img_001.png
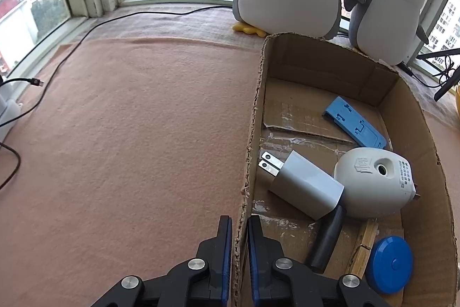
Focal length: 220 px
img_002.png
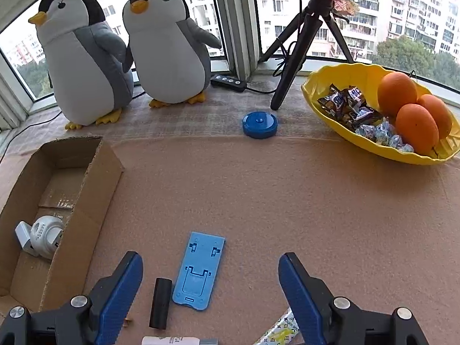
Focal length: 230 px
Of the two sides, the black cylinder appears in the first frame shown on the right.
